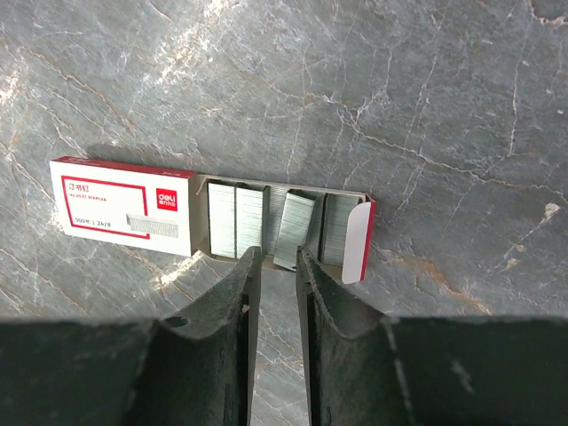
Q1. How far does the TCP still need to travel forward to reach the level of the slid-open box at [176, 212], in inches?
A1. 0.7 in

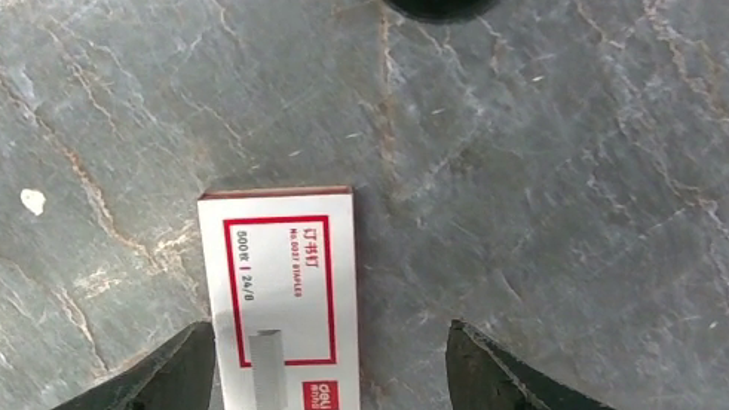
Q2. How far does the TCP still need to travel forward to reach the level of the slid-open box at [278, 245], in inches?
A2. 0.7 in

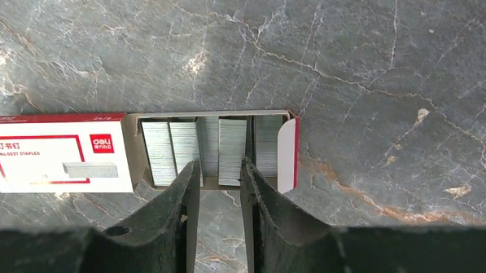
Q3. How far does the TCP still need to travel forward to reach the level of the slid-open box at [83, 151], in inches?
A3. 0.2 in

